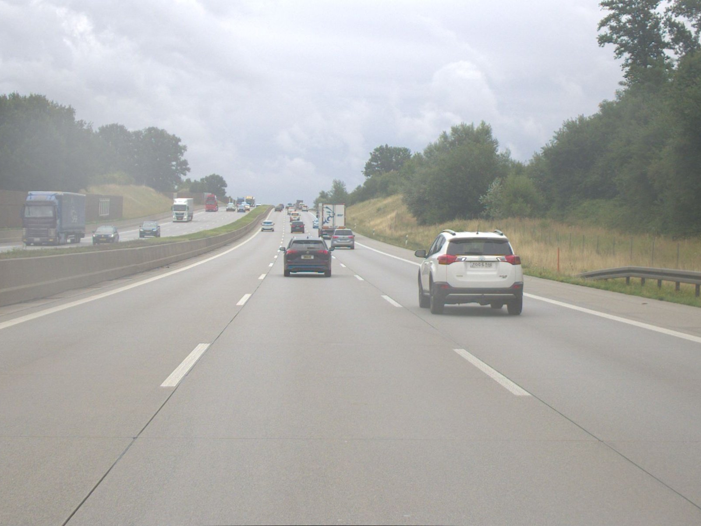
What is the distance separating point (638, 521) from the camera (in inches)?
322

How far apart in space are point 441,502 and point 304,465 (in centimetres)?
156

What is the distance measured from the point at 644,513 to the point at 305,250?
43.7m

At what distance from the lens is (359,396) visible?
14.3 meters

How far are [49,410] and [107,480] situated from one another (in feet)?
12.7

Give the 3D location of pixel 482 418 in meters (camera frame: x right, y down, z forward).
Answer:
(1.13, 1.32, 12.87)

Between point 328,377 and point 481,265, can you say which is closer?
point 328,377

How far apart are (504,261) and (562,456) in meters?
17.1

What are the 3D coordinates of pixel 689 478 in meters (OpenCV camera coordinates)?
(2.19, 1.38, 9.73)

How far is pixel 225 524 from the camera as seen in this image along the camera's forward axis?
7.95 metres

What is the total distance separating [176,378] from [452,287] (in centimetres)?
1316

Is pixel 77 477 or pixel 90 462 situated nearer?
pixel 77 477

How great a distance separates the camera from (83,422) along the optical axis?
12.2 m

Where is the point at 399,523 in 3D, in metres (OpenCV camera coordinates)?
(0.26, 1.39, 8.07)

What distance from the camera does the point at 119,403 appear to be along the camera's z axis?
44.6ft

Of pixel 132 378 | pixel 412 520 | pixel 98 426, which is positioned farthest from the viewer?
pixel 132 378

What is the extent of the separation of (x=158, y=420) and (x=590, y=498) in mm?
4545

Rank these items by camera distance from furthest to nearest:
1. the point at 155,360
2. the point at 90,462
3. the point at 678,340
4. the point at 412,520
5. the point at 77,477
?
1. the point at 678,340
2. the point at 155,360
3. the point at 90,462
4. the point at 77,477
5. the point at 412,520

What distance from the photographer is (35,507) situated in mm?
8380

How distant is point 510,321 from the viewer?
27.0 metres

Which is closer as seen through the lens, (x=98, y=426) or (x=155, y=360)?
(x=98, y=426)

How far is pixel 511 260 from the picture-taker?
27.8 meters

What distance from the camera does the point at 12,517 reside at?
813 centimetres
